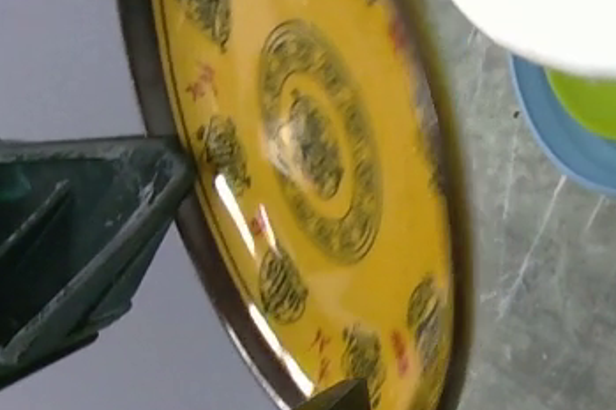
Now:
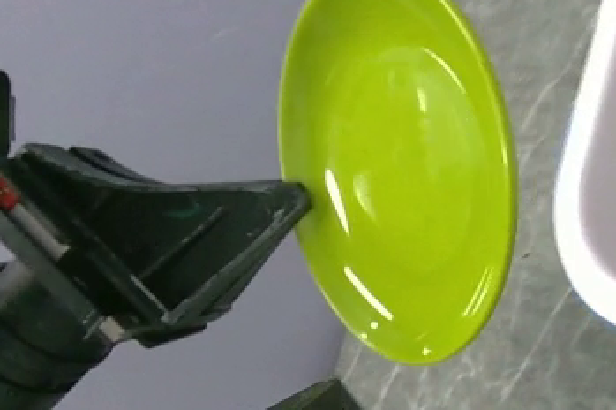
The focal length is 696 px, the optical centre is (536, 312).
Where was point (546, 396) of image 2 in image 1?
[554, 309]
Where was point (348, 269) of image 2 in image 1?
moved
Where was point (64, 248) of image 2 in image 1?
out of view
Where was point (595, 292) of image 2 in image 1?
out of view
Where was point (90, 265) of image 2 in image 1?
out of view
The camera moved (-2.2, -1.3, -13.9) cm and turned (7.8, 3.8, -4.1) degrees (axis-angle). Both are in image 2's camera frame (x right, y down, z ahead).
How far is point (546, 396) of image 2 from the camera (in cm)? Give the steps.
Same point in image 1: (554, 309)
Lens distortion: small
Without the rotation = (554, 309) rotated by (-7.8, -3.8, 4.1) degrees = (504, 404)
Disparity in x = 504 - 546 = -42 px
Pixels from centre = 504 - 536 = -32 px
Depth = (focal length * move right - pixels from centre * move ahead) / disparity = (696 * (-2.2) - (-32) * (-13.9)) / (-42) = (-1531.2 - 444.8) / (-42) = -1976 / (-42) = 47.0 cm
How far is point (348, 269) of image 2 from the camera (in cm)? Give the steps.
Same point in image 1: it moved, so can't triangulate
Depth by eye ~ 31.3 cm
